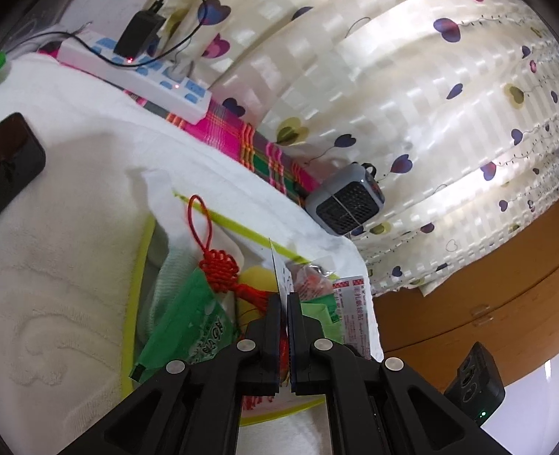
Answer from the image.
Quick one: point (96, 233) nearer the lens than point (168, 368)? Return JSON.
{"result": false}
What's the distance to point (278, 182) from the camera position (m)? Return JSON.
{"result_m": 0.390}
What's the distance to point (125, 260) from the camera position (m)? Return JSON.
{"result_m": 0.130}
Estimate how far point (96, 233) lies from point (168, 368) in the physical scene. In m, please. Return JSON.
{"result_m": 0.113}
Point (457, 321) — depth (m)? Return JSON.
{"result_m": 0.728}
